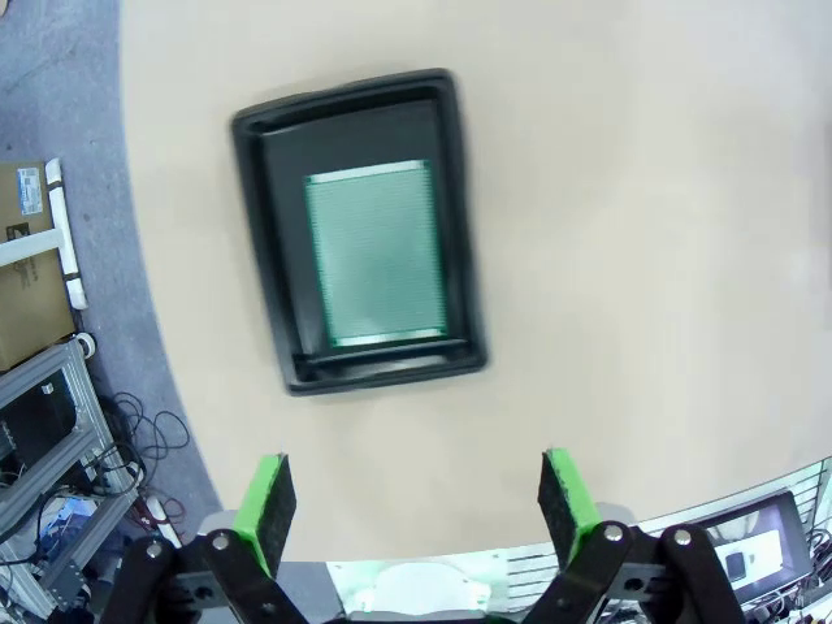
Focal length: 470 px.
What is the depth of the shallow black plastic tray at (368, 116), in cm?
29.0
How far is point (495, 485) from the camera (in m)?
0.365
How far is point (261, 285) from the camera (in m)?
0.284
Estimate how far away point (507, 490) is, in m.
0.367
